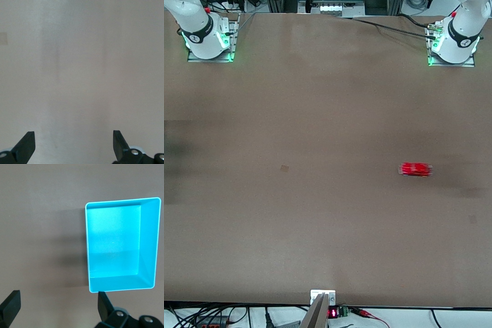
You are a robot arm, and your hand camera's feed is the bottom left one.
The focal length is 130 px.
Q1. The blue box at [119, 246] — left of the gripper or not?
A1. No

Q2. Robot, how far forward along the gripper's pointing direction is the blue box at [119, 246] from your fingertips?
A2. Around 0.387 metres to go.

